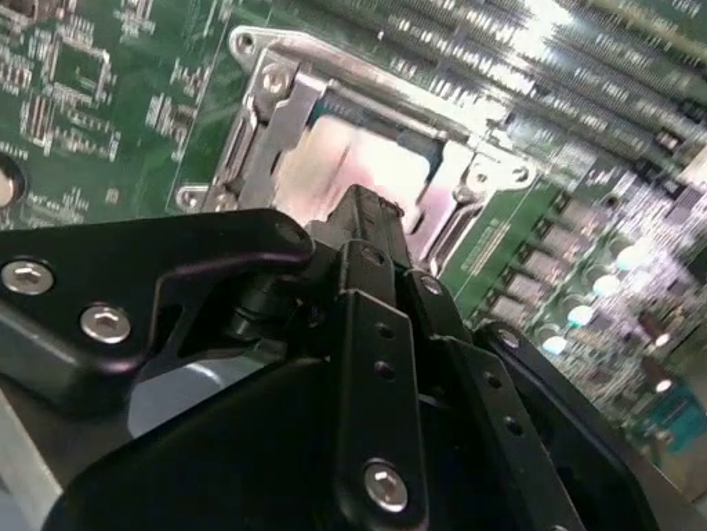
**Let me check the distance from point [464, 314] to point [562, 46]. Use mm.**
I get 98 millimeters.

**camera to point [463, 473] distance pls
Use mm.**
It's roughly 81 millimeters from the lens.

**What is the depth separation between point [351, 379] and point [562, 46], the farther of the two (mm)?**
Around 80 millimeters deeper.

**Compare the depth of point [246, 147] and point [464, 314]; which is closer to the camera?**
Point [246, 147] is nearer.

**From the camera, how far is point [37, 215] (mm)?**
It's 193 millimeters away.

